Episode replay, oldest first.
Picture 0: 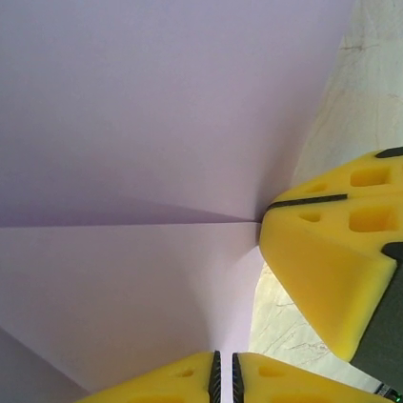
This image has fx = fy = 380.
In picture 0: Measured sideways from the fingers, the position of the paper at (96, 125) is 0.9 in left.
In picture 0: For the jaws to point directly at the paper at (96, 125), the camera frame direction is up.
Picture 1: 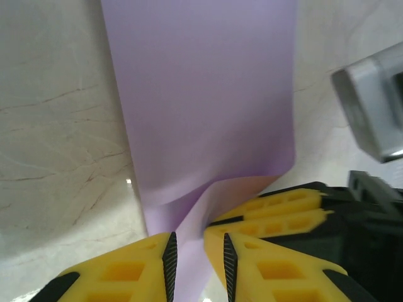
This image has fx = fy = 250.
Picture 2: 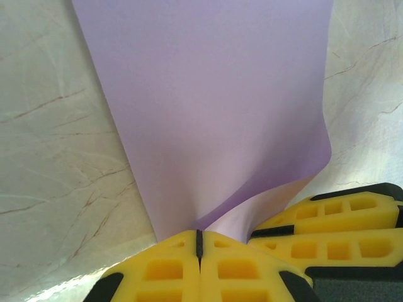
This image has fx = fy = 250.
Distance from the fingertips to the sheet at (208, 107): 2.0 in.
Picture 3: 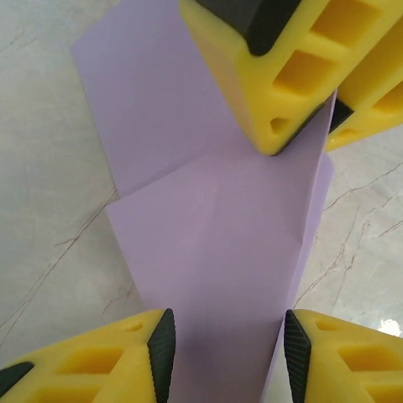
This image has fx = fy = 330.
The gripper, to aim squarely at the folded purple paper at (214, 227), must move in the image up.
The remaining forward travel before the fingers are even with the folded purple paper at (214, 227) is 1.5 in.
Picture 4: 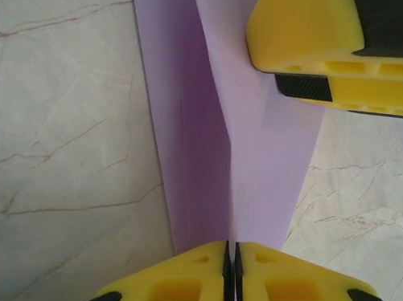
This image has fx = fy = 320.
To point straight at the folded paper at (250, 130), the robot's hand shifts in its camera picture up.
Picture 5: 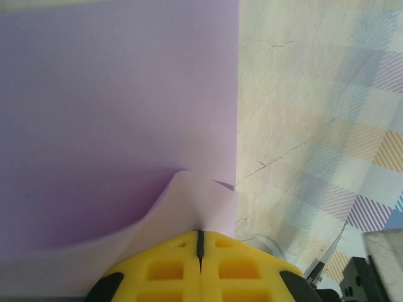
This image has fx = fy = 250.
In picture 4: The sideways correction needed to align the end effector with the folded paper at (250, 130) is 0.3 in right.
